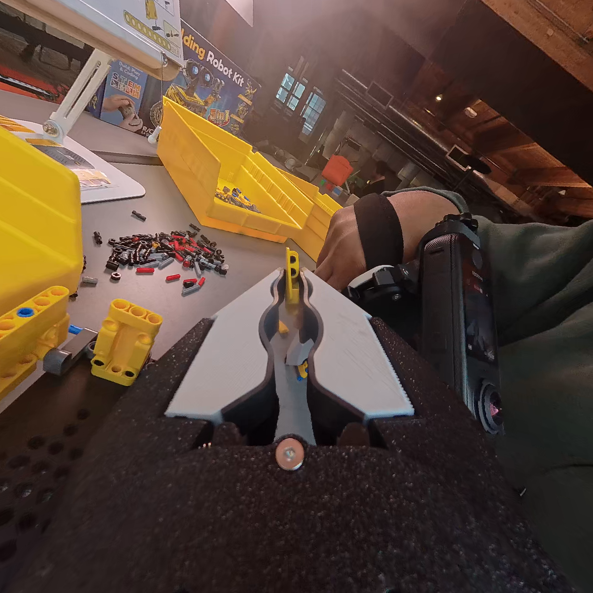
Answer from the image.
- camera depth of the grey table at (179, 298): 25.7 cm
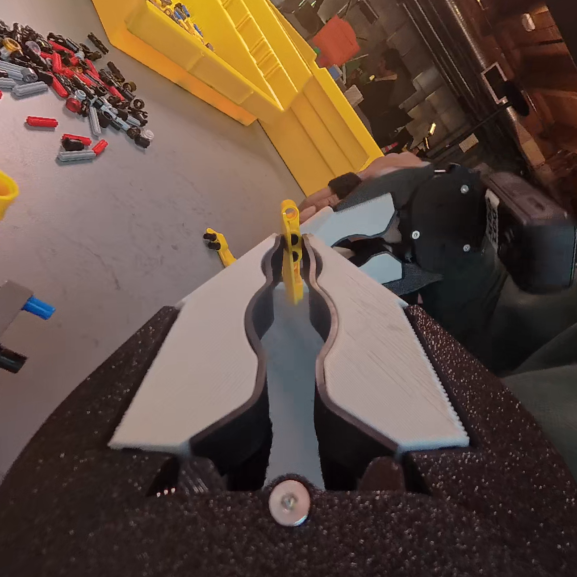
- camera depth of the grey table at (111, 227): 20.1 cm
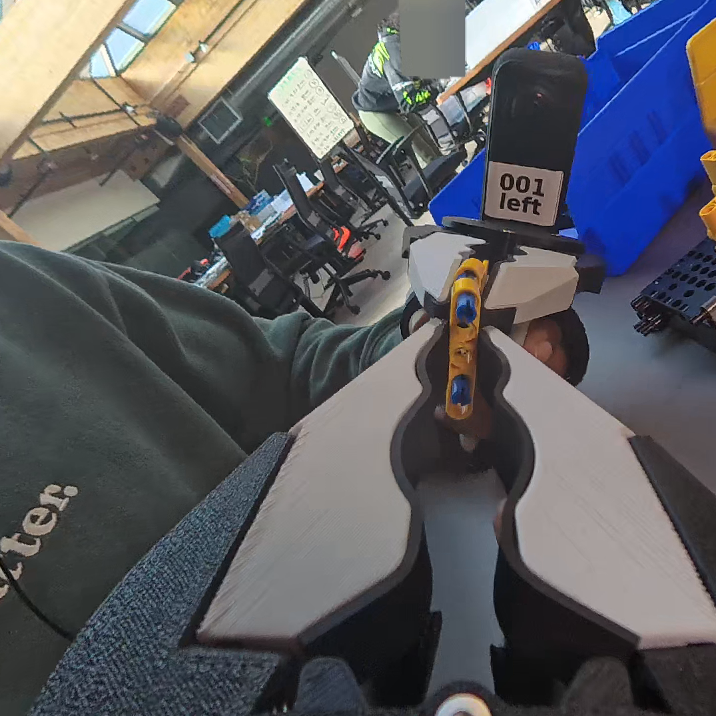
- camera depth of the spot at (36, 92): 517.9 cm
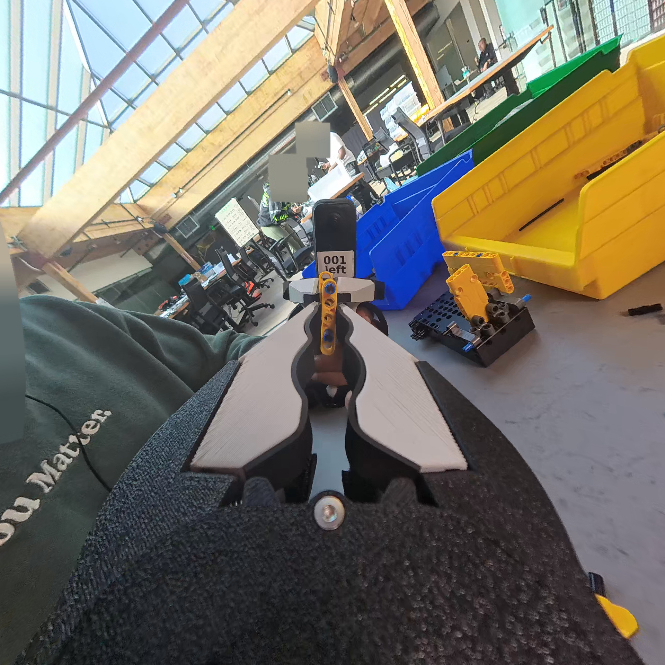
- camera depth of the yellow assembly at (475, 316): 24.1 cm
